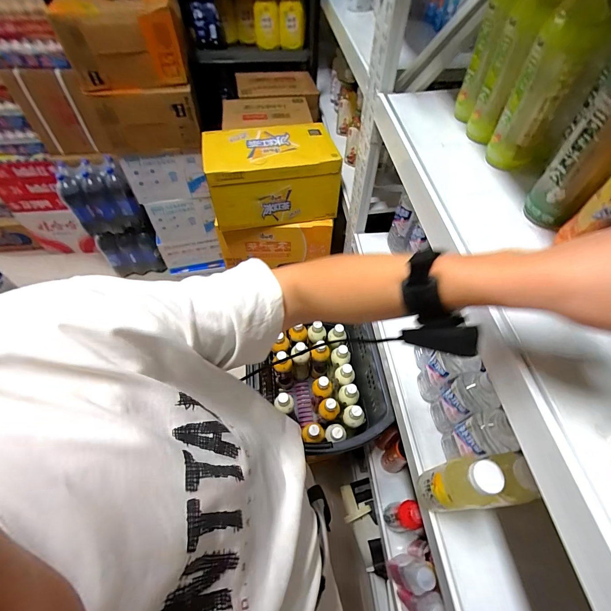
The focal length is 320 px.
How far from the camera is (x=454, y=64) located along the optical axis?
691mm

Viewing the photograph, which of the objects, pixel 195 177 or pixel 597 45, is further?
pixel 195 177

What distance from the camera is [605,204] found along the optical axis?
323 millimetres

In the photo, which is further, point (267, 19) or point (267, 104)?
point (267, 19)

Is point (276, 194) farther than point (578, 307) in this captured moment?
Yes

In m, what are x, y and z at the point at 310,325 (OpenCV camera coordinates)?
(0.020, 0.069, 1.081)

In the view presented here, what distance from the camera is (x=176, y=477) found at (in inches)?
8.17

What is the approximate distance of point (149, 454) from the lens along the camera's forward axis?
0.202 metres

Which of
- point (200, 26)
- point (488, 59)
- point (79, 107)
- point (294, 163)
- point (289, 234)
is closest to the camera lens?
point (488, 59)

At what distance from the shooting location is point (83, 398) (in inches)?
7.74

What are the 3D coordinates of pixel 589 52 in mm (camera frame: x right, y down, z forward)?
(346, -307, 392)

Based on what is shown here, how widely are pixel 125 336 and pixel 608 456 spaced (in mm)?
400

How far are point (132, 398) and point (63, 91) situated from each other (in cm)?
184.5

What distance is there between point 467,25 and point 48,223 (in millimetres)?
2303

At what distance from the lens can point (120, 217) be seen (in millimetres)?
1724

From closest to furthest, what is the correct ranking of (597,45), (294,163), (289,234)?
1. (597,45)
2. (294,163)
3. (289,234)

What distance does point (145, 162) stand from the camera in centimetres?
133.7

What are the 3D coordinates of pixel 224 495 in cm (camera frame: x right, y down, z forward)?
(-6.1, 14.2, 23.3)

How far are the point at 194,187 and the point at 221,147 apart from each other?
0.535m

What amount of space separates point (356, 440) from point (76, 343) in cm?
65.6

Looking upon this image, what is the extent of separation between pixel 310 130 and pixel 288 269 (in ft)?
2.923

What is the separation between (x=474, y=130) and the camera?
538 millimetres

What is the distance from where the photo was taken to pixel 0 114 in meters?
1.575
